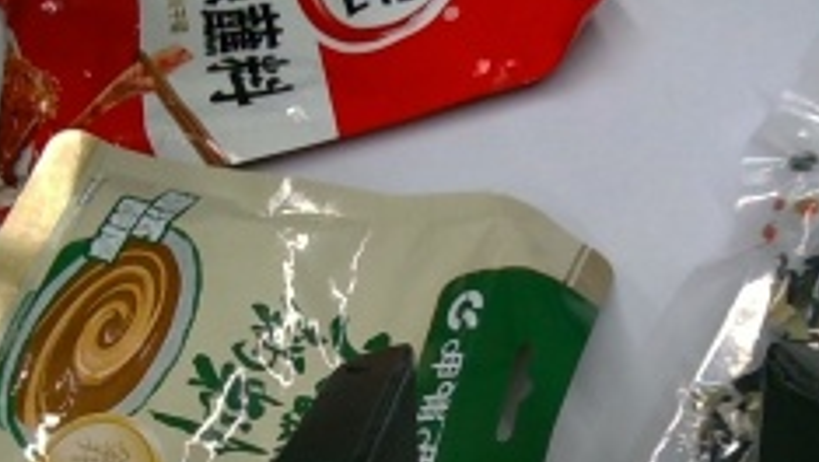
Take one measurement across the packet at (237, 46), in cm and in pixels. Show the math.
Actual size ≈ 19.5 cm
Opposite edges: (4, 71), (592, 9)
Apparent size = √((592 − 4)² + (71 − 9)²) = 591 px
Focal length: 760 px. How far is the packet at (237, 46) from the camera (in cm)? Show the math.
Depth = focal length × actual size ÷ apparent size = 760 × 19.5 ÷ 591 = 25.1 cm
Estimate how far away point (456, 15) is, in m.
0.259
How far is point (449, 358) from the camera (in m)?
0.191
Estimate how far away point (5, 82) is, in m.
0.249
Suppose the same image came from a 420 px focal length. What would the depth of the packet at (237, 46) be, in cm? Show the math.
Depth = focal length × actual size ÷ apparent size = 420 × 19.5 ÷ 591 = 13.9 cm
